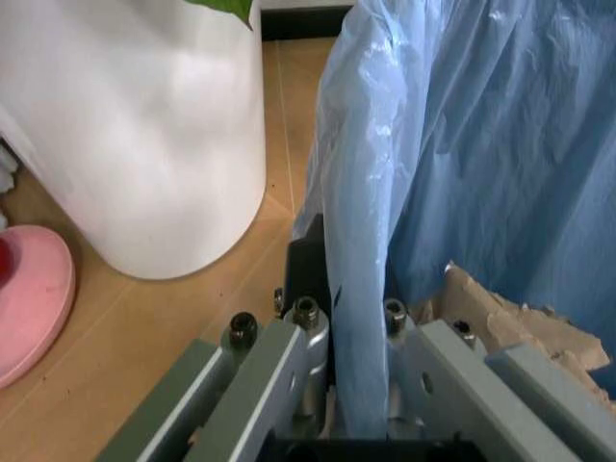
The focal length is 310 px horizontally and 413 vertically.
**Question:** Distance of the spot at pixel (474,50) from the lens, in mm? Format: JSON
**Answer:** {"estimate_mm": 162}

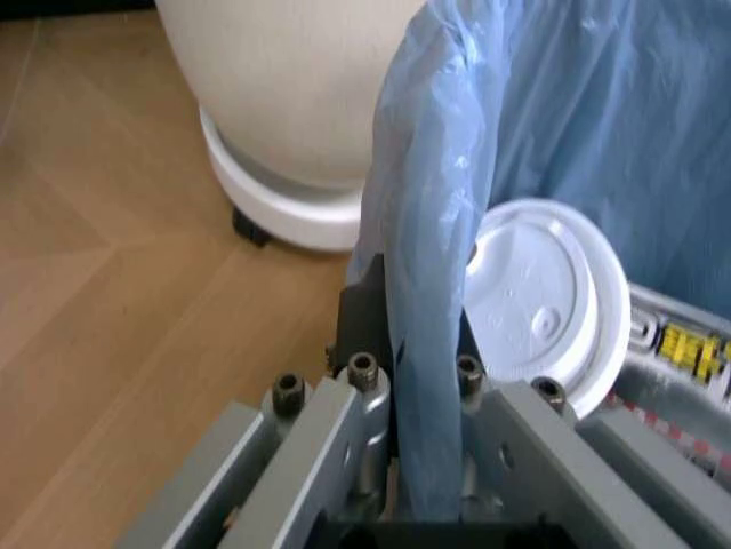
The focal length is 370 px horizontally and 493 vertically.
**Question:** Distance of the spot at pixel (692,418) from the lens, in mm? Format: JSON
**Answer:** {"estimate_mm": 142}

